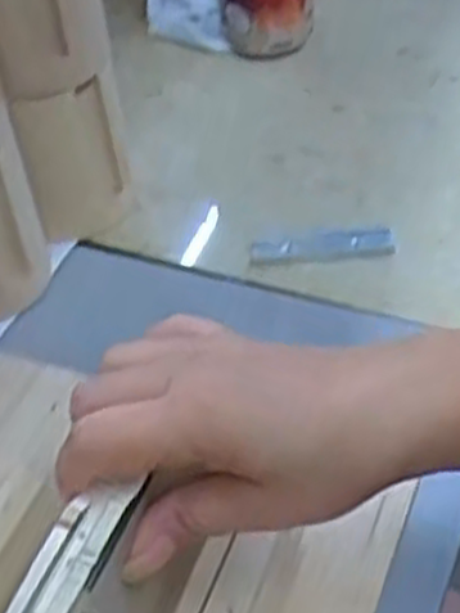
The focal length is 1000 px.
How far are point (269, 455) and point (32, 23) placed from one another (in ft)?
0.920

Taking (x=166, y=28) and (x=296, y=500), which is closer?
(x=296, y=500)

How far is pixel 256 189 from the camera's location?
1.971 ft

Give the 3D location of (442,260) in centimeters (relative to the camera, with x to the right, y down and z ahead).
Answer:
(11.7, -2.5, 54.1)

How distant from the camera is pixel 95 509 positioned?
310 mm

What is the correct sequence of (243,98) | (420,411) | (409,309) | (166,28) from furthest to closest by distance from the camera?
(166,28)
(243,98)
(409,309)
(420,411)

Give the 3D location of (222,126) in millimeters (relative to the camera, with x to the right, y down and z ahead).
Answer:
(-5, -117, 642)

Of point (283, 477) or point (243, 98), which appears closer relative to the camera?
point (283, 477)

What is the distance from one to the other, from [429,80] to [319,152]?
99 millimetres

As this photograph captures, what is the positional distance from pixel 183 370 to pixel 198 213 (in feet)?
0.946

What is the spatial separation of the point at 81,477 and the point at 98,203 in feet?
0.932

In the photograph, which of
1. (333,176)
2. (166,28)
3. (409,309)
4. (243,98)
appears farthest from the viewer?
(166,28)

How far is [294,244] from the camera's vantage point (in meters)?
0.559

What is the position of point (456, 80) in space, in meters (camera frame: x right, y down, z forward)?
(0.149, -0.149, 0.644)

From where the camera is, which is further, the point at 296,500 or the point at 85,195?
the point at 85,195

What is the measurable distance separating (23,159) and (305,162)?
181mm

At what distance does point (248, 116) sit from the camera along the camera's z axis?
2.127 ft

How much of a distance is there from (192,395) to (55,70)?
0.260 metres

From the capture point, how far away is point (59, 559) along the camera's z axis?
0.984 feet

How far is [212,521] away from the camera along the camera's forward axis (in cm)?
31.9

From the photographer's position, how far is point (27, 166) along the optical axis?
20.74 inches

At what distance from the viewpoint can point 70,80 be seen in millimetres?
518

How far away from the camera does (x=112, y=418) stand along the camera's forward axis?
311 mm
